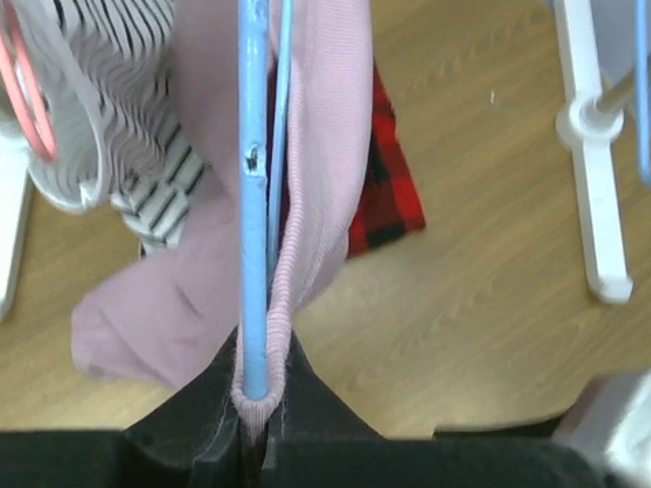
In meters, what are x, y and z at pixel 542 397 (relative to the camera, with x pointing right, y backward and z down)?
(0.204, -0.510, 0.145)

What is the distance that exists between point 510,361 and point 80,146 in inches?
16.54

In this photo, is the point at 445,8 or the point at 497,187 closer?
the point at 497,187

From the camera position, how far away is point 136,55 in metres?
0.325

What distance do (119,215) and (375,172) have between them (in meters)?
0.249

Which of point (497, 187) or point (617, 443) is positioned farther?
point (497, 187)

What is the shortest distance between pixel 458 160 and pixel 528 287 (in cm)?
14.5

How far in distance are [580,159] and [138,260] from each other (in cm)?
45.1

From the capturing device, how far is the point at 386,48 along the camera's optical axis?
23.00 inches

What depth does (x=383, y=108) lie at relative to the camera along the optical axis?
1.780ft

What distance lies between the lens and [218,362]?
11.1cm

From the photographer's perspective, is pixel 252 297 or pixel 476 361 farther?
pixel 476 361

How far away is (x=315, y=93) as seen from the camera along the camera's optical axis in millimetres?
169

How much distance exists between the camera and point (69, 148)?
275 millimetres

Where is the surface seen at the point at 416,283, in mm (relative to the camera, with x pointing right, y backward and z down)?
(87, -523, 39)

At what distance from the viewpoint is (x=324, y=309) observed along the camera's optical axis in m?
0.505

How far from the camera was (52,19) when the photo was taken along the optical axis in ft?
0.663
